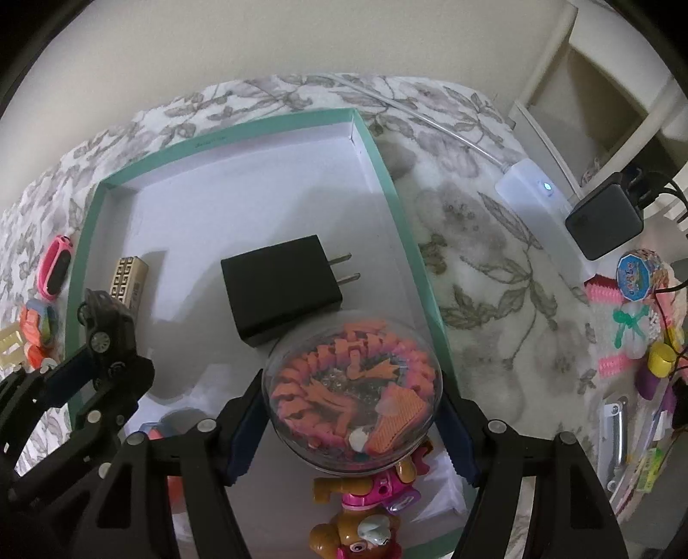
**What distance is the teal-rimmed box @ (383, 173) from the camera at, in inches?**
5.9 inches

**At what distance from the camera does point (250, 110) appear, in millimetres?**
202 millimetres

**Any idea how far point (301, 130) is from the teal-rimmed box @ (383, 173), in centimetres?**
8.4 centimetres

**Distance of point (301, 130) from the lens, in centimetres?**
17.4 centimetres

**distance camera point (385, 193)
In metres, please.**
0.153 metres

